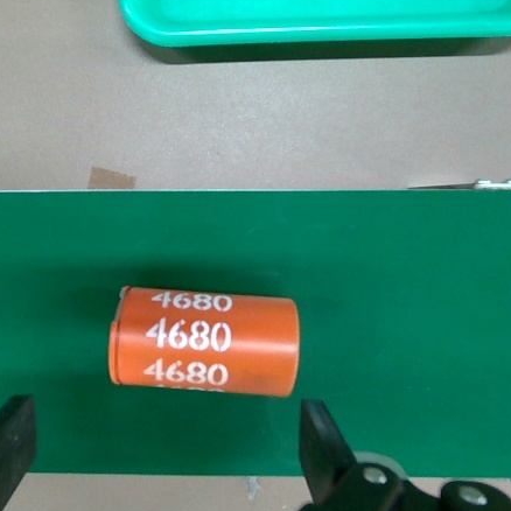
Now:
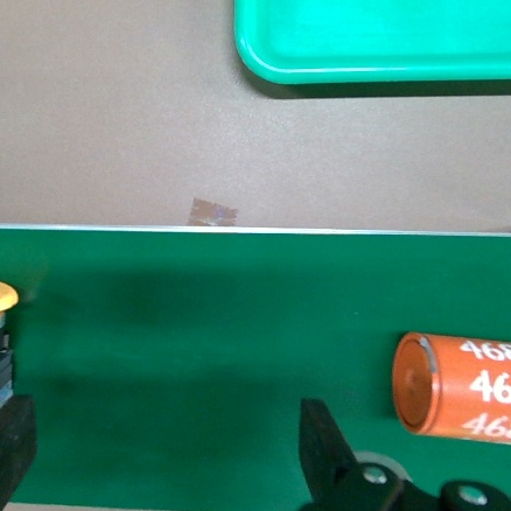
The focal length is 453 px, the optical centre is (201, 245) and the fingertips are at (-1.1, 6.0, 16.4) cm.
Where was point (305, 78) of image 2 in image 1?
[189, 41]
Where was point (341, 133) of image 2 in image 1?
[235, 98]
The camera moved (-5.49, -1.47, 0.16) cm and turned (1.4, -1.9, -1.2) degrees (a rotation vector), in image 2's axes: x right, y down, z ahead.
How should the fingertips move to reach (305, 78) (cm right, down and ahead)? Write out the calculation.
Same point in image 1: (189, 41)
Lens distortion: small
Corrected for the turn = (189, 41) rotated by (-1.4, 1.9, 1.2) degrees = (208, 54)
Shift in x = 208 - 305 = -97 px
Pixels from centre = 208 - 201 = 7 px
Depth = (focal length * move right - pixels from centre * move ahead) / shift = (453 * (-5.49) - 7 * 0.16) / (-97) = (-2486.97 - 1.12) / (-97) = -2488.09 / (-97) = 25.7 cm
Right of the camera = (x - centre x) * depth / focal length = (305 - 201) * 25.7 / 453 = 5.9 cm
Down from the camera = (y - centre y) * depth / focal length = (78 - 245) * 25.7 / 453 = -9.5 cm
From the fingertips = (right, down, depth) - fingertips = (5.9, -9.5, 25.7) - (-1.1, 6.0, 16.4) = (7.0, -15.5, 9.3) cm
Between the fingers? no
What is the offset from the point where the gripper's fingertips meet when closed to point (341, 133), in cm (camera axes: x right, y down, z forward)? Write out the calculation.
Same point in image 1: (235, 98)
Lens distortion: small
Corrected for the turn = (235, 98) rotated by (-1.4, 1.9, 1.2) degrees = (253, 111)
Shift in x = 253 - 341 = -88 px
Pixels from centre = 253 - 201 = 52 px
Depth = (focal length * move right - pixels from centre * move ahead) / shift = (453 * (-5.49) - 52 * 0.16) / (-88) = (-2486.97 - 8.32) / (-88) = -2495.29 / (-88) = 28.4 cm
Right of the camera = (x - centre x) * depth / focal length = (341 - 201) * 28.4 / 453 = 8.8 cm
Down from the camera = (y - centre y) * depth / focal length = (133 - 245) * 28.4 / 453 = -7.0 cm
From the fingertips = (right, down, depth) - fingertips = (8.8, -7.0, 28.4) - (-1.1, 6.0, 16.4) = (9.9, -13.0, 12.0) cm
Between the fingers? no
